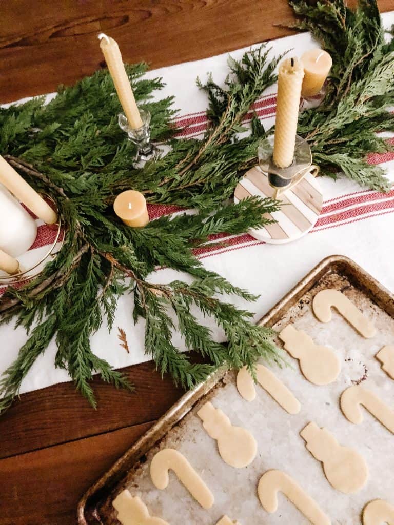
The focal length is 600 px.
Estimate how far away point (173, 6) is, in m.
0.853
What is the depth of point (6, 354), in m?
0.707
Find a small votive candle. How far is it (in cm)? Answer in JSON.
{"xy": [314, 71], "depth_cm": 71.8}
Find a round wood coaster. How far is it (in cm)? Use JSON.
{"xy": [289, 213], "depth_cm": 71.1}
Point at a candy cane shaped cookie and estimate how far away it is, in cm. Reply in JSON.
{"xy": [181, 474], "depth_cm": 63.7}
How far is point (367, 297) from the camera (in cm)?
68.6
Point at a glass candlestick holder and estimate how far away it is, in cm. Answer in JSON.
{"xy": [139, 138], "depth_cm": 70.6}
